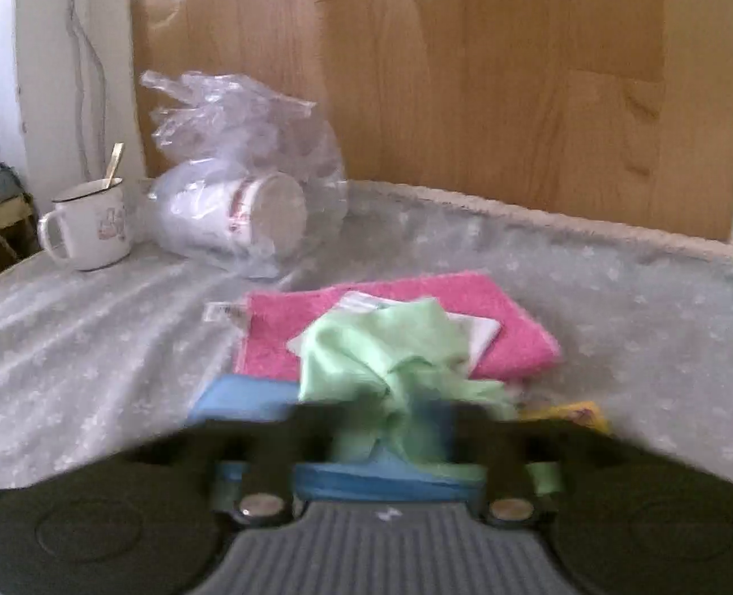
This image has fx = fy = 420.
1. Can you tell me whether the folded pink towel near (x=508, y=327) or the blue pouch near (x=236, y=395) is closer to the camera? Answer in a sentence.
In the depth comparison of the folded pink towel near (x=508, y=327) and the blue pouch near (x=236, y=395), the closer one is the blue pouch.
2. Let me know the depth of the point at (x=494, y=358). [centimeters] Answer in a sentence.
From the viewpoint of this photo, the point at (x=494, y=358) is 19.9 cm away.
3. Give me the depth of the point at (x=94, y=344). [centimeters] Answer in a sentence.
The photo places the point at (x=94, y=344) at a depth of 26.1 cm.
